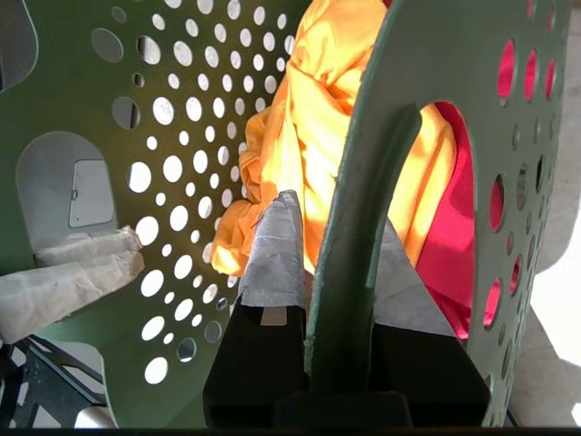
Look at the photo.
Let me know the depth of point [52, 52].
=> 18.7 centimetres.
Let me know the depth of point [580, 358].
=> Roughly 54.1 centimetres from the viewpoint.
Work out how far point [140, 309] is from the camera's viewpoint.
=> Maybe 23.8 centimetres.
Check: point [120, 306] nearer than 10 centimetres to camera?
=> no
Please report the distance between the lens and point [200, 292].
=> Approximately 27.1 centimetres.
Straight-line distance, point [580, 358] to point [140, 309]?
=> 60.0 centimetres
